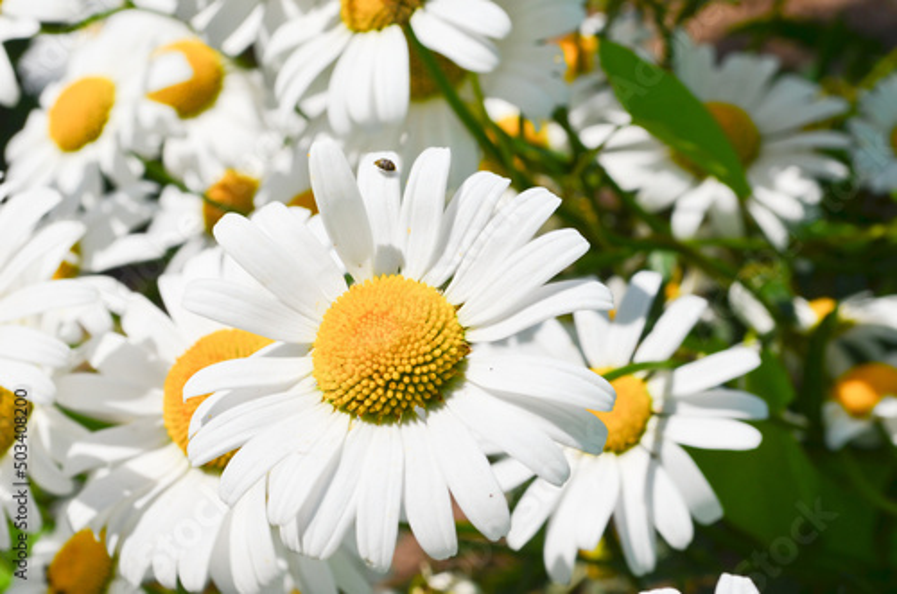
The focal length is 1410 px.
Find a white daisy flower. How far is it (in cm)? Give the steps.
Location: (393, 358)
Edge pixels: (268, 515), (537, 189)
Apparent span = √((537 − 268)² + (515 − 189)²) = 423 px
Real span ≈ 5.2 cm
Distance = focal length × real span ÷ apparent span = 1410 × 5.2 ÷ 423 = 17.3 cm
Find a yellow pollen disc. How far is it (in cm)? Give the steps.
Location: (388, 349)
Edge pixels: (318, 384), (454, 313)
Apparent span = √((454 − 318)² + (384 − 313)²) = 153 px
Real span ≈ 1.9 cm
Distance = focal length × real span ÷ apparent span = 1410 × 1.9 ÷ 153 = 17.5 cm
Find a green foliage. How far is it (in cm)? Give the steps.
Location: (671, 113)
Edge pixels: (601, 45), (748, 189)
Apparent span = √((748 − 601)² + (189 − 45)²) = 206 px
Real span ≈ 3.0 cm
Distance = focal length × real span ÷ apparent span = 1410 × 3.0 ÷ 206 = 20.5 cm
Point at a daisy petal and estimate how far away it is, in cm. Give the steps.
Location: (341, 207)
Edge pixels: (320, 140), (365, 279)
Apparent span = √((365 − 320)² + (279 − 140)²) = 146 px
Real span ≈ 1.8 cm
Distance = focal length × real span ÷ apparent span = 1410 × 1.8 ÷ 146 = 17.4 cm
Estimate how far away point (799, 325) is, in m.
0.23
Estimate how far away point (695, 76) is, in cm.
25.7
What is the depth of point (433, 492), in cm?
16.5
